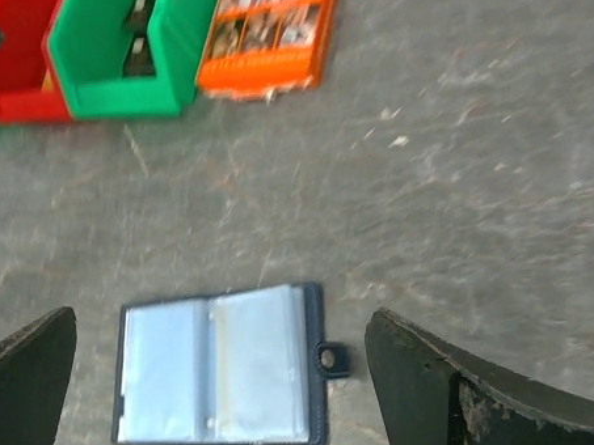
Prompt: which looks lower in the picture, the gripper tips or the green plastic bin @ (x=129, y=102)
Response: The gripper tips

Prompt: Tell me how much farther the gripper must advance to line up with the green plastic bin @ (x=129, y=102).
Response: About 295 mm

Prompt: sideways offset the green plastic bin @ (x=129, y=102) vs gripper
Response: 76 mm left

